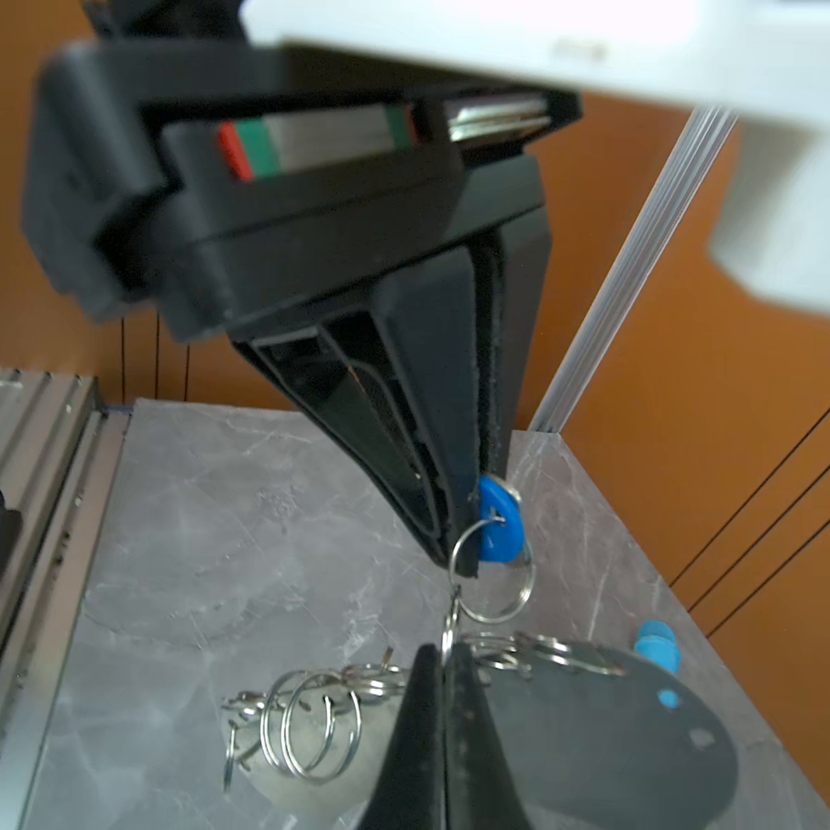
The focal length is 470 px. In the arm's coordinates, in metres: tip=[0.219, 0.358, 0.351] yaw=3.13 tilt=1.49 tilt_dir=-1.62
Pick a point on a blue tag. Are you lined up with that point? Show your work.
Blue tag: pixel (502, 537)
Going straight down, the gripper lands at: (437, 666)
Error right in the image: about 0.011 m
Error up in the image: about 0.023 m
Image right, in the arm's axes = (cos(yaw), sin(yaw)) = (cos(3.13), sin(3.13)) = (-1.000, 0.012)
Image up, in the arm's axes = (-sin(yaw), cos(yaw)) = (-0.012, -1.000)
Move = error right * image right + error up * image up = 0.011 * (-1.000, 0.012) + 0.023 * (-0.012, -1.000) = (-0.011, -0.023) m
Goal = tip + move = (0.219, 0.358) + (-0.011, -0.023) = (0.208, 0.335) m
Distance to move = sqrt((-0.011)^2 + (-0.023)^2) = 0.025 m
Lined up (within 0.02 m)? 0.025 >= 0.02, so no
